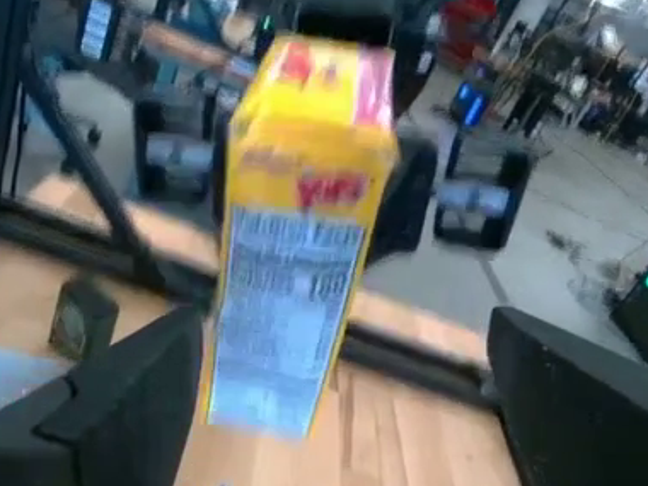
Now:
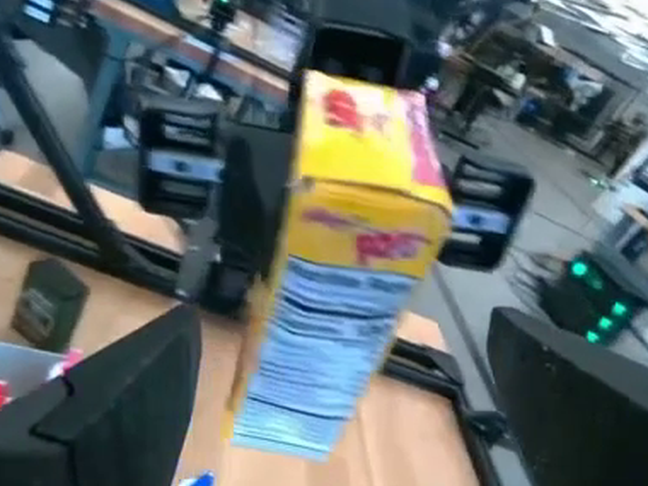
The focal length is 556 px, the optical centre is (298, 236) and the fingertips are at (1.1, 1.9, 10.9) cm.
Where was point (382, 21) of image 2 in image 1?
[366, 1]
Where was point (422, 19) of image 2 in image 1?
out of view
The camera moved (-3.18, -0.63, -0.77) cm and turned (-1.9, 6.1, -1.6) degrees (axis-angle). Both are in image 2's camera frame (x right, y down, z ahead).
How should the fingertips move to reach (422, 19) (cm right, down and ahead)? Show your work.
Same point in image 1: out of view, so can't triangulate
Depth: about 24.8 cm
Right of the camera = (x - centre x) * depth / focal length = (422 - 298) * 24.8 / 556 = 5.5 cm
Down from the camera = (y - centre y) * depth / focal length = (19 - 236) * 24.8 / 556 = -9.7 cm
From the fingertips = (right, down, depth) - fingertips = (5.5, -9.7, 24.8) - (1.1, 1.9, 10.9) = (4.4, -11.6, 13.9) cm
Between the fingers? no
